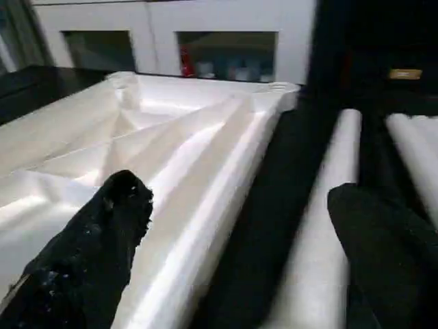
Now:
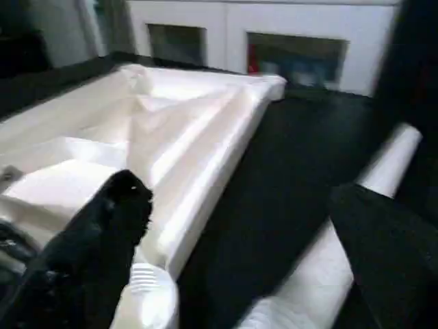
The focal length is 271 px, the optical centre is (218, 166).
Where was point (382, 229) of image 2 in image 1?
on the gripper
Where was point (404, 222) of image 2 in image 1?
on the gripper
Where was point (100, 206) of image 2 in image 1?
on the gripper
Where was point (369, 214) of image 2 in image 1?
on the gripper
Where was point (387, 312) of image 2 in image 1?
on the gripper
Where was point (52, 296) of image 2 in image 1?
on the gripper
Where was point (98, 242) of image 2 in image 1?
on the gripper
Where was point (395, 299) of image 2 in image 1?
on the gripper
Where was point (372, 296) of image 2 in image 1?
on the gripper
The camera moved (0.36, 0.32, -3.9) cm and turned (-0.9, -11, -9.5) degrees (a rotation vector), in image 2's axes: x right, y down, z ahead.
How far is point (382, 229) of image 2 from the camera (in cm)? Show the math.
In image 1: it moves with the camera, so can't triangulate
Depth ≈ 6.8 cm
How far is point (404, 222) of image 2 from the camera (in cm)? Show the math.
In image 1: it moves with the camera, so can't triangulate
Depth ≈ 6.6 cm
